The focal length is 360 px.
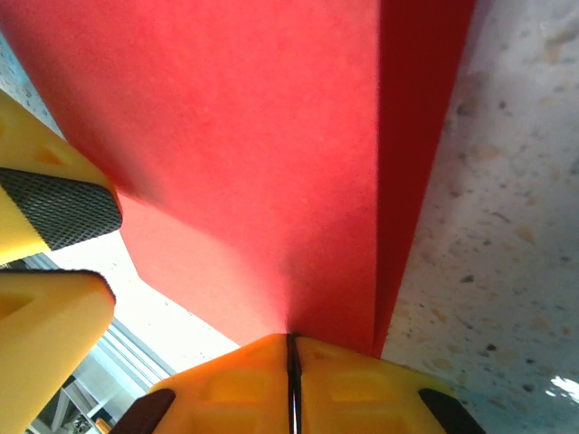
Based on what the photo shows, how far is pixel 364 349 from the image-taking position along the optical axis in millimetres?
73

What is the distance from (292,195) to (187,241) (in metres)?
0.046

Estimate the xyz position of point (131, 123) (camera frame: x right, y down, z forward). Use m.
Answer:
(-0.037, -0.023, 0.082)

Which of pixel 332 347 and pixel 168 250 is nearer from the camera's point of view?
pixel 332 347

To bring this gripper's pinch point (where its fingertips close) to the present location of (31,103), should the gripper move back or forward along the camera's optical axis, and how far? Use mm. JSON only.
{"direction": "forward", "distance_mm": 21}

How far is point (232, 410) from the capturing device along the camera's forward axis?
0.057 meters

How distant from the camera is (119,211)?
8.5 centimetres

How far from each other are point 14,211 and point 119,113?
0.031 meters

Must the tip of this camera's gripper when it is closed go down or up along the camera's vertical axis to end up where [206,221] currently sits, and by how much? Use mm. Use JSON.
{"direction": "up", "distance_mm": 34}

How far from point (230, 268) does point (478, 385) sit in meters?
0.059

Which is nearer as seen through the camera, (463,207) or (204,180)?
(463,207)

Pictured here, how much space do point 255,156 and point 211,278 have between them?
5.0 cm

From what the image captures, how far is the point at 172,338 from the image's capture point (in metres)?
0.159

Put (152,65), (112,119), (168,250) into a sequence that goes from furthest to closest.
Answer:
(168,250) > (112,119) > (152,65)

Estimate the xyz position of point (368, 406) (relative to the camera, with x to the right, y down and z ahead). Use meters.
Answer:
(0.013, 0.030, 0.057)

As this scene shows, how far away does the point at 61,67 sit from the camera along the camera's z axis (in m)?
0.087

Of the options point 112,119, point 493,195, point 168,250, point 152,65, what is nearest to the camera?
point 493,195

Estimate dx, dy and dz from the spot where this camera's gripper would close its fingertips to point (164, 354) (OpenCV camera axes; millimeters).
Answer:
(-67, 35, 90)

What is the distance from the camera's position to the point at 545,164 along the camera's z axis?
3.8 centimetres

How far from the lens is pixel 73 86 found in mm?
89

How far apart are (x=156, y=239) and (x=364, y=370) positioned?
0.071 metres

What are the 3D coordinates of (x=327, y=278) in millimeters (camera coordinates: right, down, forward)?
(7, 11, 68)

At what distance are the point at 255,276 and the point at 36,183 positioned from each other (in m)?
0.050

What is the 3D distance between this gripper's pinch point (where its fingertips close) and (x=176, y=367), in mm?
116

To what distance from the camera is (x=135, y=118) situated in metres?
0.080

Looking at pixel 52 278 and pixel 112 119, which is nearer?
pixel 52 278

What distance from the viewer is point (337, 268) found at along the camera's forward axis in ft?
0.214
